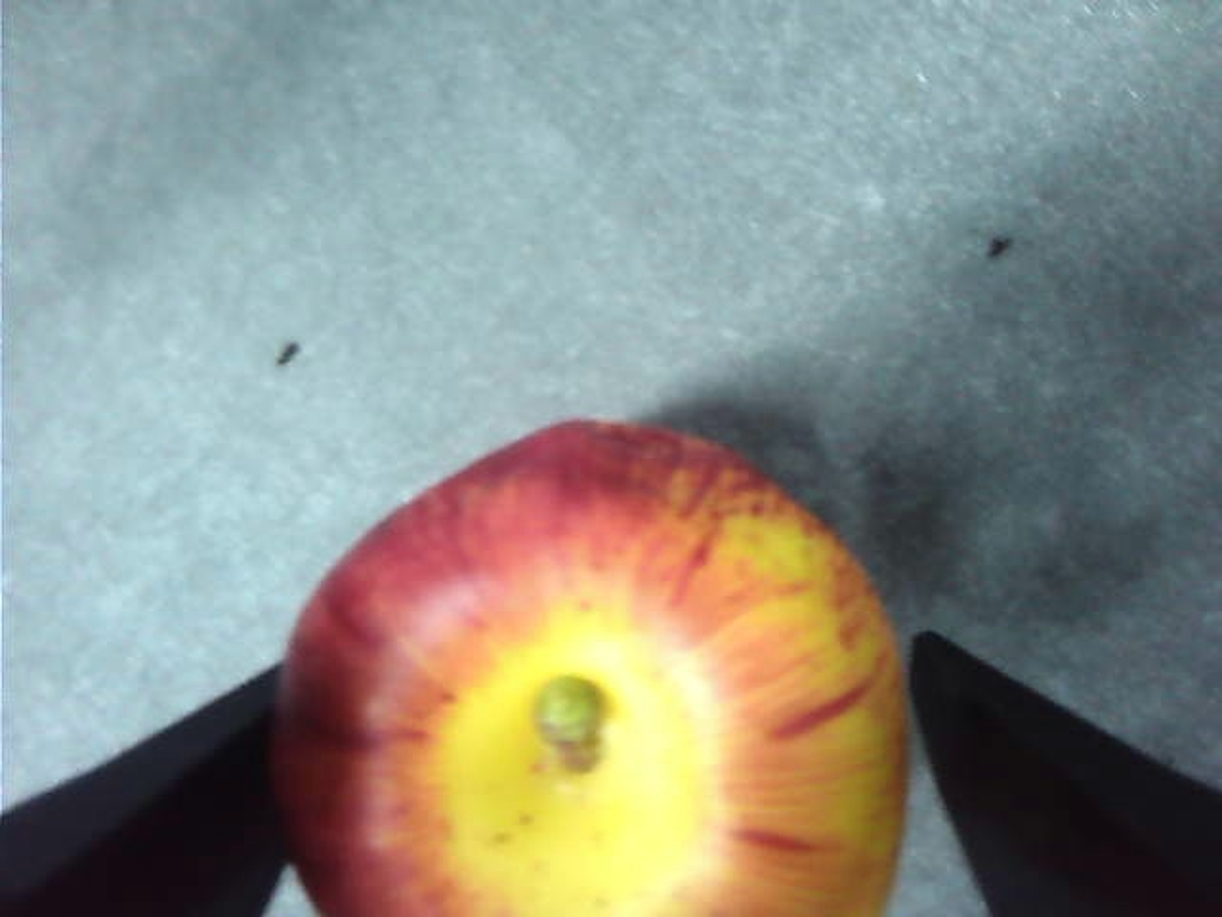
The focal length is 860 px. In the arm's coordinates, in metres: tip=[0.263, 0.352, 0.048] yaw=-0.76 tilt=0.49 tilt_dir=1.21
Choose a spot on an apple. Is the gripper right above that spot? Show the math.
Apple: at (596, 682)
Spot straight below the gripper: (633, 662)
Error right in the picture ~ 0.005 m (as if seen from straight overhead; perspective puts the point's pixel left of the landing spot)
Error up in the picture ~ 0.005 m (as if seen from straight overhead; perspective puts the point's pixel below the landing spot)
Picture right, in the arm's axes = (cos(yaw), sin(yaw)) = (cos(-0.76), sin(-0.76)) = (0.725, -0.689)
Picture up, in the arm's axes = (-sin(yaw), cos(yaw)) = (0.689, 0.725)
Move = error right * picture right + error up * picture up = 0.005 * (0.725, -0.689) + 0.005 * (0.689, 0.725) = (0.007, 0.000) m
New position = tip + move = (0.263, 0.352) + (0.007, 0.000) = (0.270, 0.352) m
Length of the move = sqrt(0.007**2 + 0.000**2) = 0.007 m
Lined up (within 0.02 m)? 0.007 < 0.02, so yes
